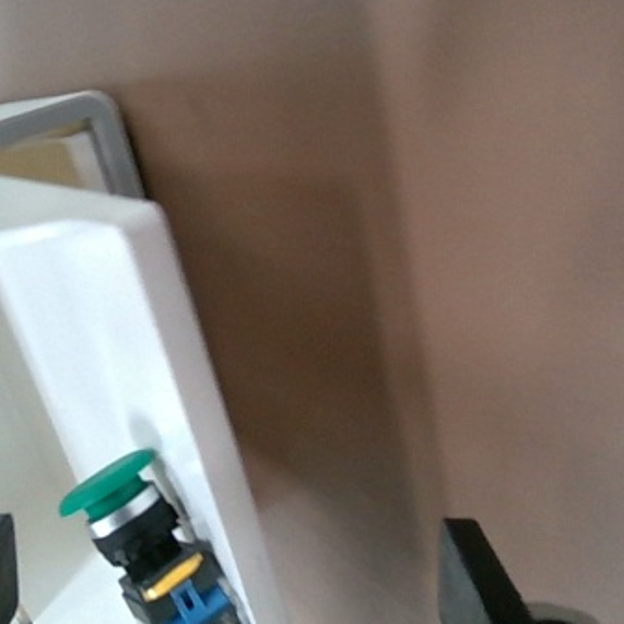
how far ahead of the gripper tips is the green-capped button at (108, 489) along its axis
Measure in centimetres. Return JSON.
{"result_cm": 9.1}
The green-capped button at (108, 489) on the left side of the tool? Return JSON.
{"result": true}
